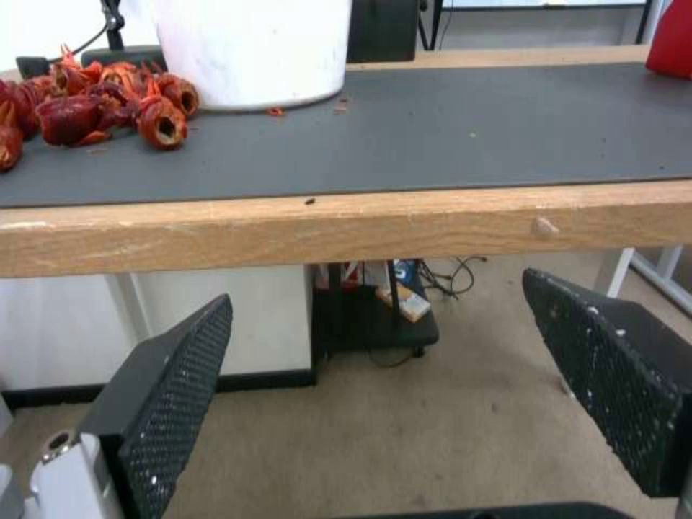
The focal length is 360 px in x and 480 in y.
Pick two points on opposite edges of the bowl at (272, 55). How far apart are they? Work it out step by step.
Actual size ≈ 18.0 cm
Opposite edges: (163, 55), (346, 55)
Apparent size = 346 − 163 = 183 px
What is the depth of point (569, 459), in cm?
95.8
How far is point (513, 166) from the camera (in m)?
0.22
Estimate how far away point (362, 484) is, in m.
0.89
